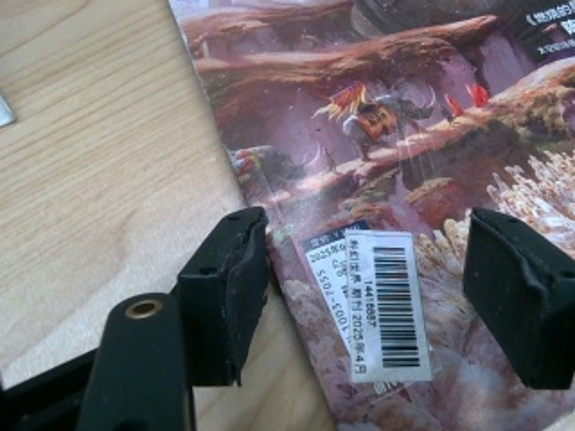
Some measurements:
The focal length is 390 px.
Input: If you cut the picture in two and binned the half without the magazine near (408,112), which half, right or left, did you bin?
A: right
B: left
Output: B: left
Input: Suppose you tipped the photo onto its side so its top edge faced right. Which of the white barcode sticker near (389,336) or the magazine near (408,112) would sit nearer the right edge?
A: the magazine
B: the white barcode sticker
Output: A: the magazine
